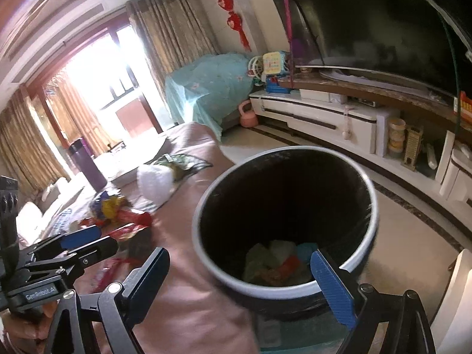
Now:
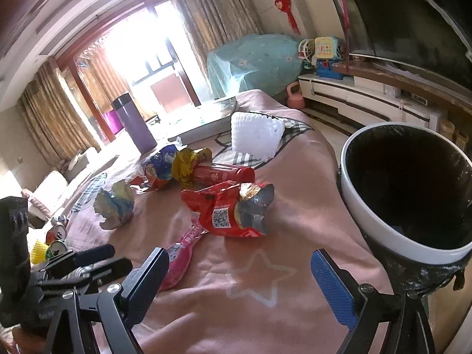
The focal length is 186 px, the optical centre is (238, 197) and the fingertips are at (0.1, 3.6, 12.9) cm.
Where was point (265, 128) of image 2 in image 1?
[157, 179]
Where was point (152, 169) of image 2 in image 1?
[94, 211]
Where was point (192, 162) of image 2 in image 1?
[116, 207]
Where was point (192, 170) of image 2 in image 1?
[116, 213]
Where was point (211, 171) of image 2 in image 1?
[124, 215]
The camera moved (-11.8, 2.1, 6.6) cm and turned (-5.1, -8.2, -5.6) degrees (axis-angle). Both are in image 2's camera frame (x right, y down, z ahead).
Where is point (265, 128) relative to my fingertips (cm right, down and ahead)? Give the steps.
Same point in image 1: (157, 179)
Lens distortion: too large to triangulate
Estimated depth ≈ 21.2 cm
Right of the camera ≈ 3.3 cm
Down from the camera ≈ -8.4 cm
From the fingertips = (right, down, depth) - fingertips = (3.3, -8.4, 21.2) - (0.1, 3.6, 12.9) = (3.2, -12.0, 8.3) cm
Would the fingertips close on that exact spot? no
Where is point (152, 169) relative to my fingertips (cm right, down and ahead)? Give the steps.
Same point in image 1: (94, 211)
Lens distortion: too large to triangulate
Estimated depth ≈ 28.0 cm
Right of the camera ≈ -14.2 cm
Down from the camera ≈ -4.8 cm
From the fingertips = (right, down, depth) - fingertips = (-14.2, -4.8, 28.0) - (0.1, 3.6, 12.9) = (-14.3, -8.4, 15.1) cm
Would the fingertips close on that exact spot? no
